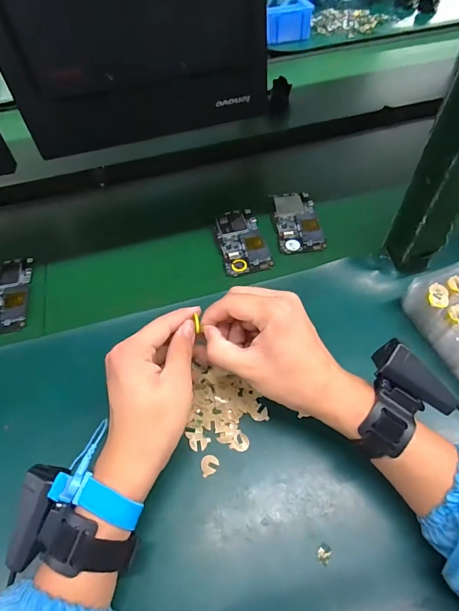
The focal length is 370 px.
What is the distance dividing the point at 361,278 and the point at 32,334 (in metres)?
0.414

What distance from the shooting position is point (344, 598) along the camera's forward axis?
30.0 centimetres

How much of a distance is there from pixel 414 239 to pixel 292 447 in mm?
267

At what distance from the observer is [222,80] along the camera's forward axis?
0.557 meters

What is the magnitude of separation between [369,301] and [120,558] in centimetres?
36.8

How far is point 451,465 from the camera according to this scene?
0.936 feet

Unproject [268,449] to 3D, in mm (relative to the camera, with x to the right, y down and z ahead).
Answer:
(38, 142, 362)

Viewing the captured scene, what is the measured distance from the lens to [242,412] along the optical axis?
381 mm

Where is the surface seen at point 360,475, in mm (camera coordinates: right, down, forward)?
(124, 162, 349)

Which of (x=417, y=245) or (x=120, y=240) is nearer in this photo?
(x=417, y=245)

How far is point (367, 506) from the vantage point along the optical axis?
0.336 m

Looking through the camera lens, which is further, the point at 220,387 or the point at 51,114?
the point at 51,114

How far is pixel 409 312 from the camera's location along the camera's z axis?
16.77 inches

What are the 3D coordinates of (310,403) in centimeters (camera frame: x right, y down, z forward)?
(6.6, 7.9, 29.8)

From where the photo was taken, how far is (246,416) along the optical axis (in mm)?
379

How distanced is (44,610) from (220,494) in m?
0.154

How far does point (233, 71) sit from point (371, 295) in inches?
15.42

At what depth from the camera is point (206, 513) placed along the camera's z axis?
335 millimetres

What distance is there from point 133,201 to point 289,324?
0.503 m

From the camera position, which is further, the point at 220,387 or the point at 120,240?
the point at 120,240

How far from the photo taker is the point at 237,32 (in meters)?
0.521

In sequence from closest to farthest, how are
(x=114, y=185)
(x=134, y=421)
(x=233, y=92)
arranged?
(x=134, y=421), (x=233, y=92), (x=114, y=185)

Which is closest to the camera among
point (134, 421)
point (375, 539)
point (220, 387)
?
point (134, 421)
